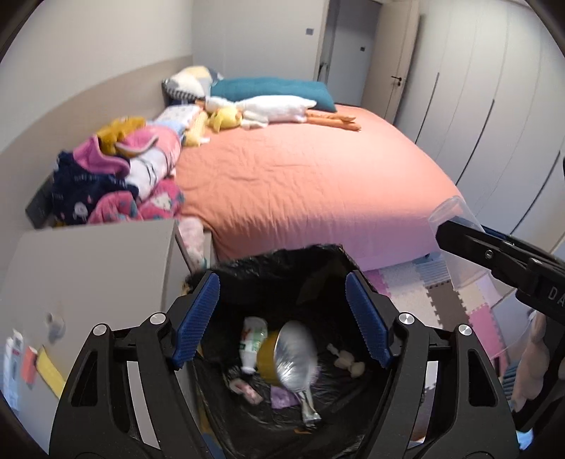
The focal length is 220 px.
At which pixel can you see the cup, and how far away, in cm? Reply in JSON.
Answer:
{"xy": [453, 210], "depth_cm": 11.8}

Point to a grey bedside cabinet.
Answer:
(88, 275)

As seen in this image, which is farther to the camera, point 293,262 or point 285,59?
point 285,59

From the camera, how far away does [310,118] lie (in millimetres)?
1413

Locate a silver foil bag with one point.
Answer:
(295,357)

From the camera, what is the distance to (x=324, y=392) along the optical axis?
0.38 metres

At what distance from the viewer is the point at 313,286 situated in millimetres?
510

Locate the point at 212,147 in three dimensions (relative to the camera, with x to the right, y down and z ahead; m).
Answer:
(-0.377, -0.410, 1.062)

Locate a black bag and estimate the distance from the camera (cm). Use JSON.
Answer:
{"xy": [282, 261], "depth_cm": 42.2}

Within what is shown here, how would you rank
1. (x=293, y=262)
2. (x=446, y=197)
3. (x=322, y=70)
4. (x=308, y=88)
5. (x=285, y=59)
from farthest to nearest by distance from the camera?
(x=322, y=70) → (x=285, y=59) → (x=308, y=88) → (x=446, y=197) → (x=293, y=262)

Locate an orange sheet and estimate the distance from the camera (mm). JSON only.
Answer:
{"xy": [300, 184], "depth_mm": 913}

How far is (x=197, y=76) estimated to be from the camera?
53.16 inches

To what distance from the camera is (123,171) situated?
1.451ft

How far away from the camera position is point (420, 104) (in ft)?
5.77

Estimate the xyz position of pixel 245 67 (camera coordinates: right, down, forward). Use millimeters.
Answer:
(-461, -1890, 2084)

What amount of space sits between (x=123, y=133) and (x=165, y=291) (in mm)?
628

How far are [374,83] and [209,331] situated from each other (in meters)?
3.25

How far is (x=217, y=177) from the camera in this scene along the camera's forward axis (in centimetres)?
88.2

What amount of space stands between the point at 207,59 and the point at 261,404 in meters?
2.93

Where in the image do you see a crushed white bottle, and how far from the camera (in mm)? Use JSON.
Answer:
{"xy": [253, 344], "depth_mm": 436}

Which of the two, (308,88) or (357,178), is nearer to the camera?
(357,178)

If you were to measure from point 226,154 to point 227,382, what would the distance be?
96.8cm

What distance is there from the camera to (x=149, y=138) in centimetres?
65.0
